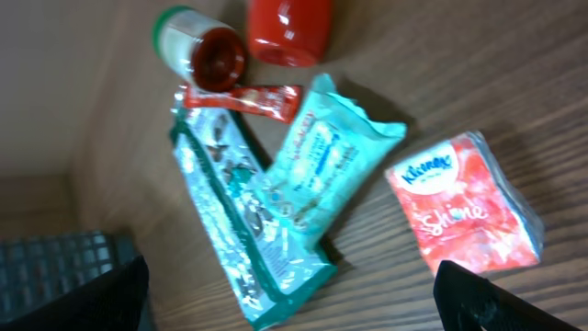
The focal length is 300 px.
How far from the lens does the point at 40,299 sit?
443 millimetres

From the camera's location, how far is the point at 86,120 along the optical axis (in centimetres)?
72.3

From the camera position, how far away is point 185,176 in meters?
0.385

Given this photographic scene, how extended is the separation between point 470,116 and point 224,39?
210mm

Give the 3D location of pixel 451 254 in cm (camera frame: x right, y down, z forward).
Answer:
(8.9, 5.0, 16.4)

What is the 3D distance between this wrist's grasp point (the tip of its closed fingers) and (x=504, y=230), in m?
0.118

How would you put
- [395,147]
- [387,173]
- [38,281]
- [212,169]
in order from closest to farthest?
[387,173] → [395,147] → [212,169] → [38,281]

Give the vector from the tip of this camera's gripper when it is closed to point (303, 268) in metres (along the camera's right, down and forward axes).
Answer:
(0.011, 0.054, 0.158)

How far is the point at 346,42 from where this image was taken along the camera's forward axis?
0.227 metres

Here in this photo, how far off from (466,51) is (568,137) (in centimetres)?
6.9

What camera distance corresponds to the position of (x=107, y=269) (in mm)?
517

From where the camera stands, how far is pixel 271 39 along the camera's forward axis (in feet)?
0.654

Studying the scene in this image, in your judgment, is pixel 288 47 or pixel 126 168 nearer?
pixel 288 47

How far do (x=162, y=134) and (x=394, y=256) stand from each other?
0.377m

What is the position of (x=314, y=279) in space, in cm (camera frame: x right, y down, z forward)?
(1.9, 9.5, 24.6)

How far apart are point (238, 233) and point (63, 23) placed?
0.514 m

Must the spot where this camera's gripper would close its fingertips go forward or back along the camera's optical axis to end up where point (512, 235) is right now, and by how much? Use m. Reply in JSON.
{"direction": "forward", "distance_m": 0.050}

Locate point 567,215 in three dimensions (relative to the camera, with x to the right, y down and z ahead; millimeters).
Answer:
(140, 26, 150)

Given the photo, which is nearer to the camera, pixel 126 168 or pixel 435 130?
pixel 435 130

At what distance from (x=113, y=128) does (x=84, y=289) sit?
0.619 metres

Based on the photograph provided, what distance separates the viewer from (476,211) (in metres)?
0.154

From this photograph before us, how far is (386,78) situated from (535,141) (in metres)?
0.094

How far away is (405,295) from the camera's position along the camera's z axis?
0.209 metres

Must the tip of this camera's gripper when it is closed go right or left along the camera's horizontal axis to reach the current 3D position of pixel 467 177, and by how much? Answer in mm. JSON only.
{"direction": "right", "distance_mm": 92}

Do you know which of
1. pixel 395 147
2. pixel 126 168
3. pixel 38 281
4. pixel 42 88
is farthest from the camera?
pixel 42 88

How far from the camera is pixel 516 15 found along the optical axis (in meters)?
0.157

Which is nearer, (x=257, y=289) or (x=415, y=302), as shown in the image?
(x=415, y=302)
